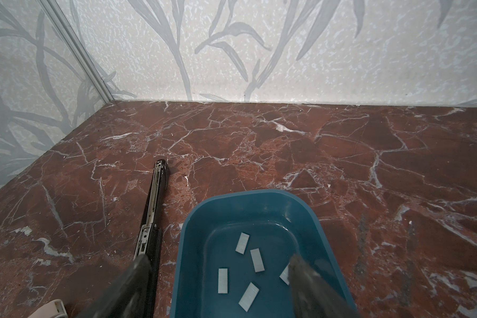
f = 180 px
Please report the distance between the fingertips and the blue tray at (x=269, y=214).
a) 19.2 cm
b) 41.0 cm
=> a)
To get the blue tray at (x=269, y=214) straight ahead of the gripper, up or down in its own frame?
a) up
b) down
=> b)
